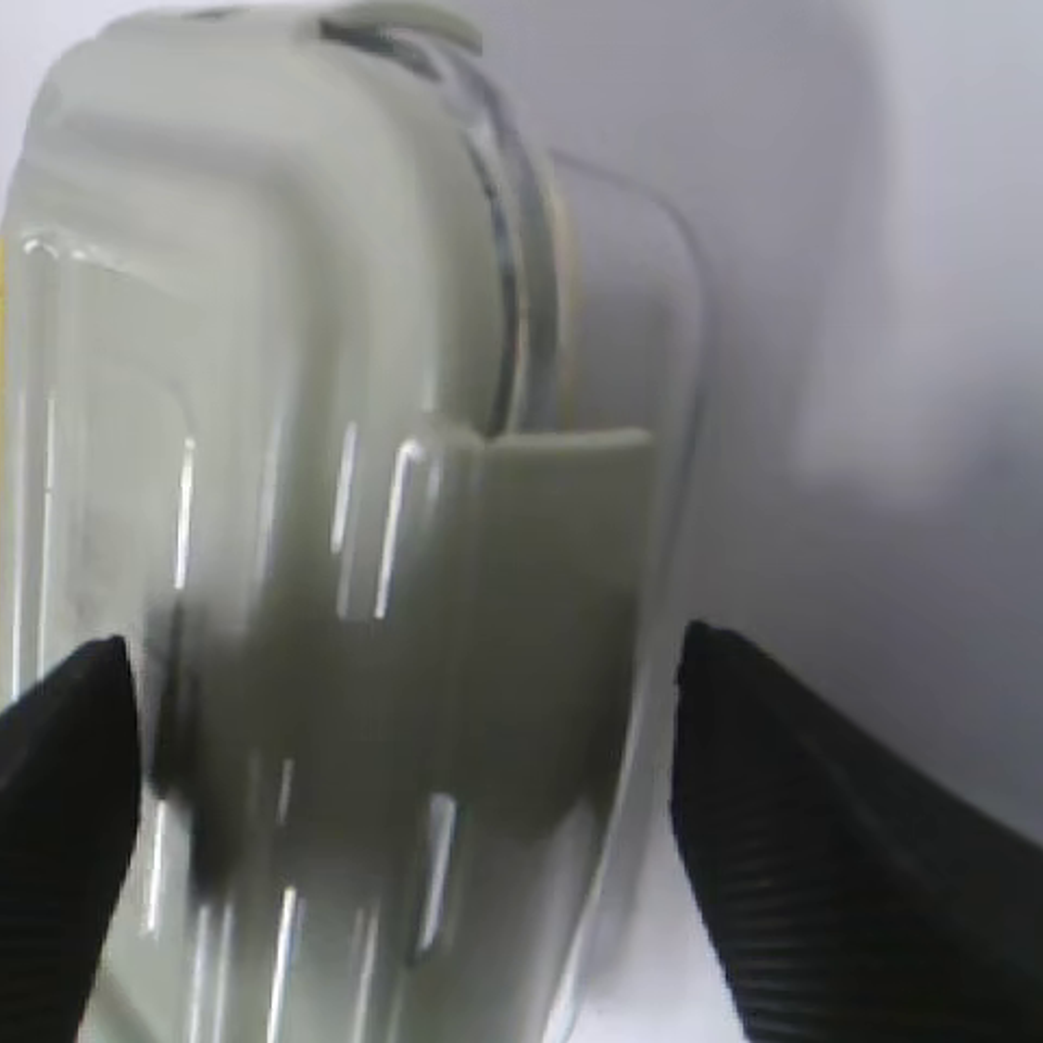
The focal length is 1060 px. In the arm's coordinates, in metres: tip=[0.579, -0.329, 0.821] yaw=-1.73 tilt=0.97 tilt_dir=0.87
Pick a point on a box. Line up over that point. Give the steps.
Box: at (342, 544)
Going straight down, the gripper lands at: (403, 705)
Gap right in the picture ≈ 0.020 m (as if seen from straight overhead; perspective puts the point's pixel left of the landing spot)
Gap up in the picture ≈ 0.020 m
Picture right, in the arm's axes = (cos(yaw), sin(yaw)) = (cos(-1.73), sin(-1.73)) = (-0.159, -0.987)
Picture up, in the arm's axes = (-sin(yaw), cos(yaw)) = (0.987, -0.159)
Move = gap right · picture right + gap up · picture up = 0.020 · (-0.159, -0.987) + 0.020 · (0.987, -0.159) = (0.017, -0.023) m
Goal = tip + move = (0.579, -0.329) + (0.017, -0.023) = (0.596, -0.352) m
Distance to move = √(0.017² + (-0.023)²) = 0.029 m
Lined up to begin with (within 0.02 m)? 0.029 ≥ 0.02, so no
